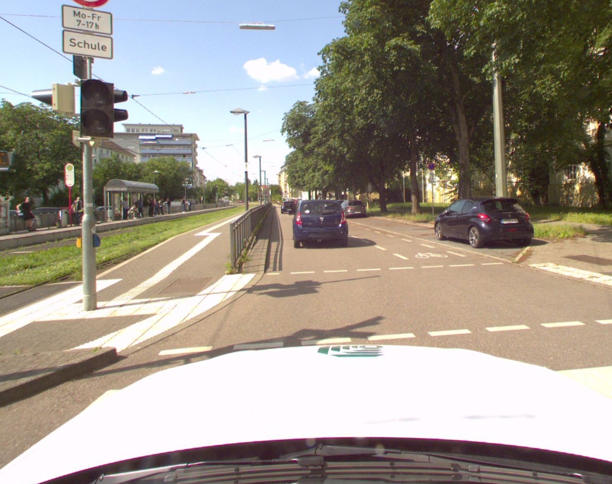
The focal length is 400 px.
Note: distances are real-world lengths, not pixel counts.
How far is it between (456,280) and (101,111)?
240 inches

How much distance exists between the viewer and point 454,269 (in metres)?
8.00

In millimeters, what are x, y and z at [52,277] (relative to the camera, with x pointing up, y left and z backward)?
(-656, 5188, -9038)

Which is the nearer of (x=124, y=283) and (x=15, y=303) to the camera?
(x=15, y=303)

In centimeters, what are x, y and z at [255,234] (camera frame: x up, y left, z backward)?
(31, 173, -1486)

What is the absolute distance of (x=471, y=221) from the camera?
1098 cm

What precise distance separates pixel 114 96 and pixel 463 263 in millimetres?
7211

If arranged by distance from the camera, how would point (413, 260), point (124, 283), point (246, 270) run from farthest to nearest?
point (413, 260) → point (246, 270) → point (124, 283)

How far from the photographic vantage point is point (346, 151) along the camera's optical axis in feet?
90.0

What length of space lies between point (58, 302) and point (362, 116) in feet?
65.8

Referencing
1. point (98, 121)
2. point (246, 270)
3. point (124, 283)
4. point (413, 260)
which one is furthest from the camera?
point (413, 260)

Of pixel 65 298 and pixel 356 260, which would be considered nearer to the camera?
pixel 65 298

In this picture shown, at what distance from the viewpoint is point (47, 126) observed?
150 feet

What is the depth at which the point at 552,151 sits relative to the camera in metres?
18.6

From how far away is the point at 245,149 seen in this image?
47.9 feet

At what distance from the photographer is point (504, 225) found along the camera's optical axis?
33.7 ft

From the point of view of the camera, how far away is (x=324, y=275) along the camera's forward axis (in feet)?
25.9

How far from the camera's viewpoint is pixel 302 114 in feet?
98.9

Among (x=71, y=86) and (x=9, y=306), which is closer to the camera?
(x=71, y=86)

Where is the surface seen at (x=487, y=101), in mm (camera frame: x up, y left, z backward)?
(7006, -9309, -18919)

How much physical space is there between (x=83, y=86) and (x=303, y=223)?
7.02 meters

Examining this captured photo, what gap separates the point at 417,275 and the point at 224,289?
3481 mm

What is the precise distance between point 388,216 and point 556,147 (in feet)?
39.8
